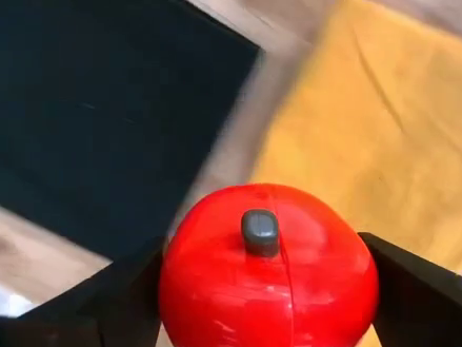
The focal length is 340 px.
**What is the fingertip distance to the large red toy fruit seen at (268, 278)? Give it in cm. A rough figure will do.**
Estimated at 3 cm.

